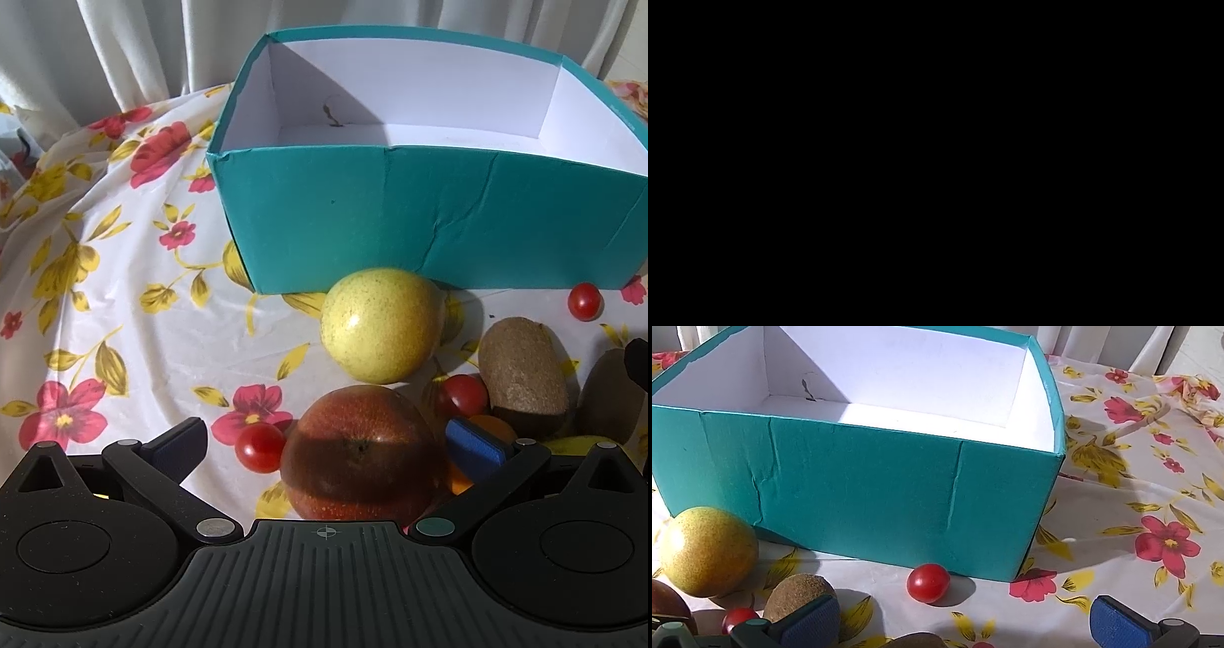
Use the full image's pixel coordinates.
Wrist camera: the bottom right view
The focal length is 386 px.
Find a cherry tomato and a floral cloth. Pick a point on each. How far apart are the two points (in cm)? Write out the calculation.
Cherry tomato: at (927, 582), depth ≈ 23.3 cm
Floral cloth: at (1189, 530), depth ≈ 34.0 cm
Gap across the image ≈ 25.1 cm
Depth gap = 34.0 − 23.3 = 10.7 cm
Straight-line distance = √(gap across the image² + depth gap²) = √(25.1² + 10.7²) = 27.3 cm
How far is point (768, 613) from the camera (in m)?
0.185
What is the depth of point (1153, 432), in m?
0.478
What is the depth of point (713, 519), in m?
0.195
